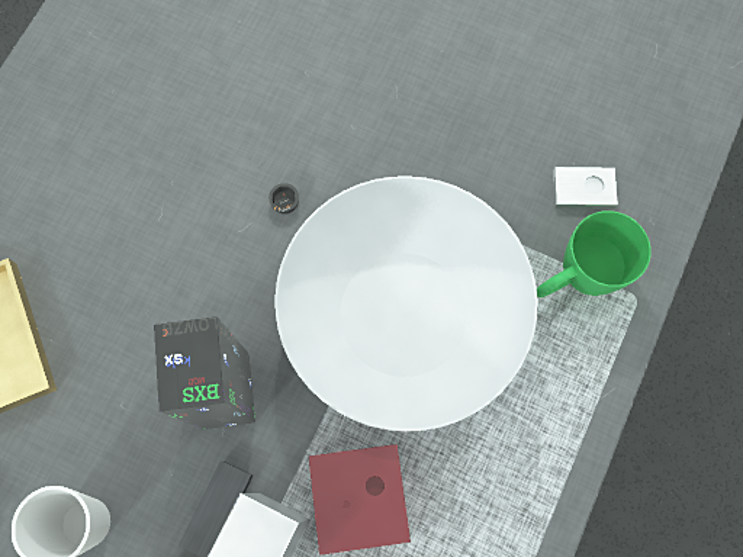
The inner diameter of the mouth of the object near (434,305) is 24cm.
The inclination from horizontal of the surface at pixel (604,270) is 0 deg.
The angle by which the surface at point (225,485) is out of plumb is 90 deg.
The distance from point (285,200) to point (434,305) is 19cm.
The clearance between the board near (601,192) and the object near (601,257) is 3cm.
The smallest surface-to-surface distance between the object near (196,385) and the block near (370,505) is 6cm.
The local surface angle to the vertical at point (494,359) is 48 deg.
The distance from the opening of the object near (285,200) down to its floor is 1cm.
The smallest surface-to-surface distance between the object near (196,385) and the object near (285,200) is 15cm.
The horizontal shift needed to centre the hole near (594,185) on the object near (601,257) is 9cm.
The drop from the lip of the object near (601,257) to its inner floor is 6cm.
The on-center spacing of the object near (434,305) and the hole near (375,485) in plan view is 17cm.
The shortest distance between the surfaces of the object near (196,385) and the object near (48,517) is 10cm.
